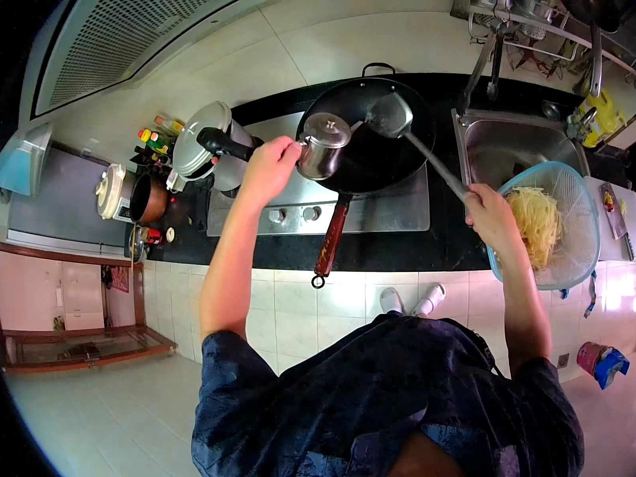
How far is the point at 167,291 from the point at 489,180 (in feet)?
8.212

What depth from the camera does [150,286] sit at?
2.078 meters

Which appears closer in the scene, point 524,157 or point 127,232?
point 524,157

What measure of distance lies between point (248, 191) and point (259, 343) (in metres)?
1.443

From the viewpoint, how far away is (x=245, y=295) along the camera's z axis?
35.3 cm

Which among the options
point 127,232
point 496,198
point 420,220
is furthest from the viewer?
point 127,232

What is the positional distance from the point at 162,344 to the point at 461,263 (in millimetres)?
2519

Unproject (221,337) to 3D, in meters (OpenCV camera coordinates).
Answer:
(-0.146, 0.143, 0.318)

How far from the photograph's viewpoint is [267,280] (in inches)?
62.52

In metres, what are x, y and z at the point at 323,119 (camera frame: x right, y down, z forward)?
(0.004, -0.199, 0.376)

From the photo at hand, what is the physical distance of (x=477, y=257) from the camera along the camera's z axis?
54.3 cm

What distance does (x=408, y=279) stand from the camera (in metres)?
1.287

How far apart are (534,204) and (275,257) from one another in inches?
28.88

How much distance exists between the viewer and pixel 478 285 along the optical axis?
1120mm

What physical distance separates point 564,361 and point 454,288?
98.5 centimetres

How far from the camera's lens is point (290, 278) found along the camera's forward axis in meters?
1.531

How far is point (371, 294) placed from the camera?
132.7cm

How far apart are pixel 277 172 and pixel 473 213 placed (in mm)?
305

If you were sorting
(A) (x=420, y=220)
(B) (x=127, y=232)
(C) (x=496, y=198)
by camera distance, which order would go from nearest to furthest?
1. (C) (x=496, y=198)
2. (A) (x=420, y=220)
3. (B) (x=127, y=232)

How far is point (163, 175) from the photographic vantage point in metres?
0.952

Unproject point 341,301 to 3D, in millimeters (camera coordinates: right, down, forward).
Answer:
(134, 369, 1386)
